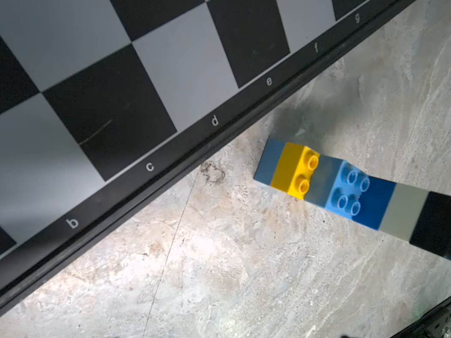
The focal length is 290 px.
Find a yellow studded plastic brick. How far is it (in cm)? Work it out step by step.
Location: (297, 166)
Opposite edges: (287, 192), (305, 146)
Size in pixels = √((305 - 287)² + (192 - 146)²) = 49 px
Physical size ≈ 3.1 cm
Depth = focal length · physical size / size in pixels = 290 · 3.1 / 49 = 18.3 cm
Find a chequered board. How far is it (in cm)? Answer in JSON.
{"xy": [25, 51], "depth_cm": 10.3}
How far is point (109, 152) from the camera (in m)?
0.125
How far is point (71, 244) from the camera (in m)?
0.124
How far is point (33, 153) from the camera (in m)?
0.111
